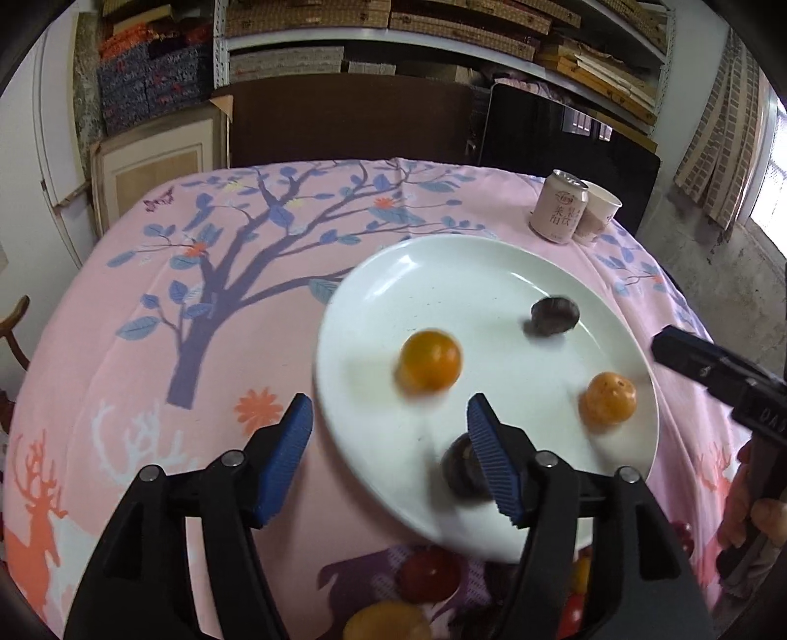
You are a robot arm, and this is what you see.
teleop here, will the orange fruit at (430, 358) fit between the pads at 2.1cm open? No
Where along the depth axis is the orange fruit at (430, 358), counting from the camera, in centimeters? 16.1cm
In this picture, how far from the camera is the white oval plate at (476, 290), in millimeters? 255mm
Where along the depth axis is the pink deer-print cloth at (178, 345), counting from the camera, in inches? 7.6in
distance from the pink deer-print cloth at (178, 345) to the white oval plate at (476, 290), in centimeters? 25.1cm
